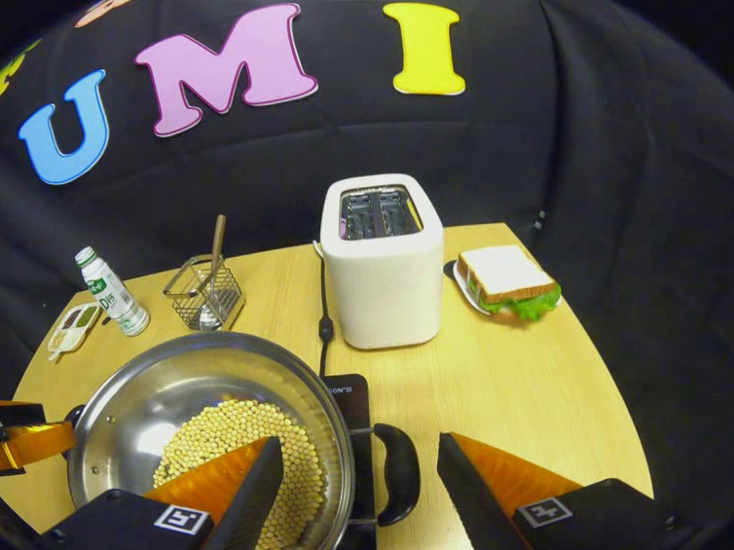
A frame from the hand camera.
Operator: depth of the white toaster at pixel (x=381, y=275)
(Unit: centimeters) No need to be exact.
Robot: 30
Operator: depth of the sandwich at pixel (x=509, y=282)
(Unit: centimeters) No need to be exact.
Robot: 36
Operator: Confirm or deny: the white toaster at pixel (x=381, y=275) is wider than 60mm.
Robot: Yes
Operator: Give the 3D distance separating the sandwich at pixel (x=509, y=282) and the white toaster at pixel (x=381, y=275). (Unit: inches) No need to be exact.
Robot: 7
